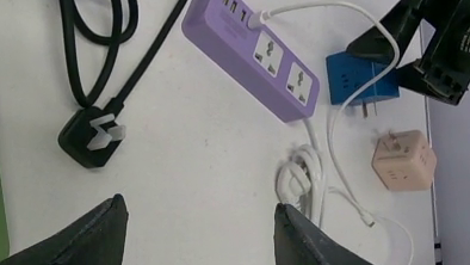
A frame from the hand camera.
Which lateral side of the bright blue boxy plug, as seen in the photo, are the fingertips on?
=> Left
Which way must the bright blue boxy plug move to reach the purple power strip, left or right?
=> Left
